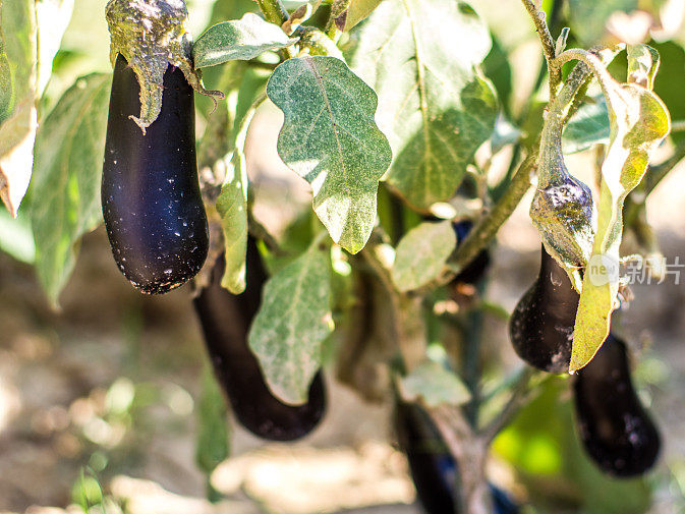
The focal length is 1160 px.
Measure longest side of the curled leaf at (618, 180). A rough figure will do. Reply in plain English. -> Somewhere around 18 cm.
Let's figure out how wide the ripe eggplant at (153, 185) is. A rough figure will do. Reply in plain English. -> About 6 cm.
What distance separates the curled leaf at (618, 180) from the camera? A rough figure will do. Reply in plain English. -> It's about 69 cm away.
